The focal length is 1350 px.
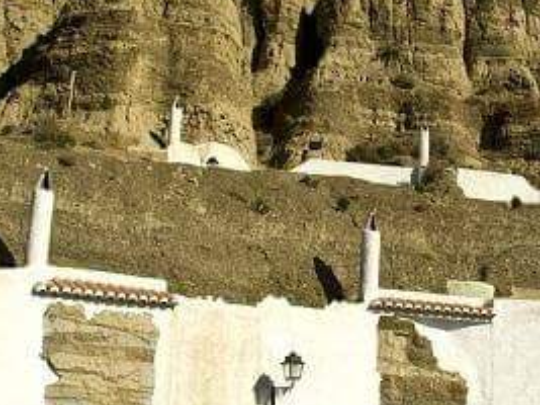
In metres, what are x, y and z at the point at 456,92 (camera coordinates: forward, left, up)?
(66.47, -9.19, 5.46)

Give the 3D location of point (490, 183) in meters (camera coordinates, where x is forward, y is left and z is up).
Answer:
(46.90, -7.70, 0.67)

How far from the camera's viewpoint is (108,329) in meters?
20.5

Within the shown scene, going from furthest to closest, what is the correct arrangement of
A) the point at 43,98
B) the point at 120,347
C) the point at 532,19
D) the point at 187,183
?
the point at 532,19
the point at 43,98
the point at 187,183
the point at 120,347

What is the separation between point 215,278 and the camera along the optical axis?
23542mm

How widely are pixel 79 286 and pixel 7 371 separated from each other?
5.20 feet

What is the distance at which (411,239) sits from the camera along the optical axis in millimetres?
27796

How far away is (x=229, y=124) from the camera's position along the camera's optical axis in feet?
197

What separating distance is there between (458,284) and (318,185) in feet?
15.7

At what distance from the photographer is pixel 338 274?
25039 millimetres

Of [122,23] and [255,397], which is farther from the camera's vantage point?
[122,23]

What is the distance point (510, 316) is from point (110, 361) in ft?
23.8

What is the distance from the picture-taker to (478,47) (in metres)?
70.2

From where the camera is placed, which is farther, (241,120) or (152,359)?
(241,120)

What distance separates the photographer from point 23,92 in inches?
2321

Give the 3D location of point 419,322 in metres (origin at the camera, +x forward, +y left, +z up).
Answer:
(23.07, -2.55, -2.06)

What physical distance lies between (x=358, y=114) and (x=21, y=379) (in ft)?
147

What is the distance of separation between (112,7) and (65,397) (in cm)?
4356

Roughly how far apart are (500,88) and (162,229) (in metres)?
44.8

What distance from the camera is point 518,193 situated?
47.0m

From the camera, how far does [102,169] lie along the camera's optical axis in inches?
1056

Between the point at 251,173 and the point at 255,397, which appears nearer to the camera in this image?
the point at 255,397

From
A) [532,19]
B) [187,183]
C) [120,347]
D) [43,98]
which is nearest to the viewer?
[120,347]
